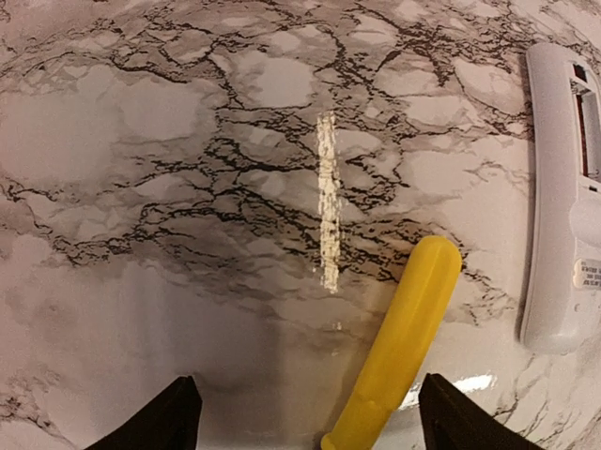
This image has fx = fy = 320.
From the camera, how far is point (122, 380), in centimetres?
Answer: approx. 9.4 centimetres
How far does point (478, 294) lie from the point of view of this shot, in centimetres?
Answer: approx. 10.7 centimetres
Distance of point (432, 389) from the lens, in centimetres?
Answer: approx. 8.3 centimetres
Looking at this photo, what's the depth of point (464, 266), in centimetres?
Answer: approx. 10.7 centimetres
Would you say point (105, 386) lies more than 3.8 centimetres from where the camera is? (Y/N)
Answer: Y
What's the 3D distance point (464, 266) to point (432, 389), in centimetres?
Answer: approx. 4.7 centimetres
